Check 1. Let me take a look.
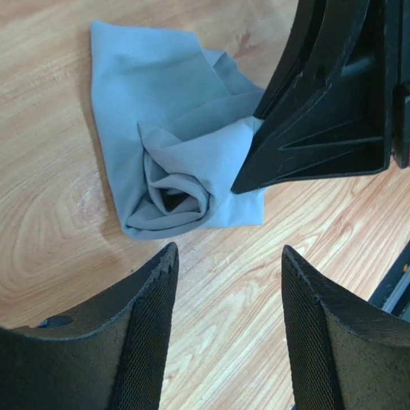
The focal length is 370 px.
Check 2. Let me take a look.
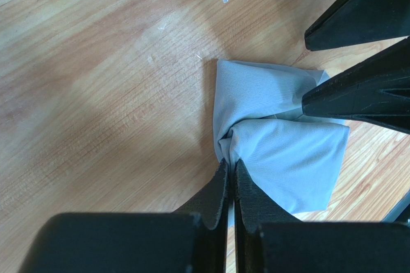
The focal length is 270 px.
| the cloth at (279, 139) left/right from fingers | 1.0 in to the right |
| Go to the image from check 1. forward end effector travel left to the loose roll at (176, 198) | 1.6 in |
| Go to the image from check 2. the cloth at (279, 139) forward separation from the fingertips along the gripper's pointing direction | 0.4 in |
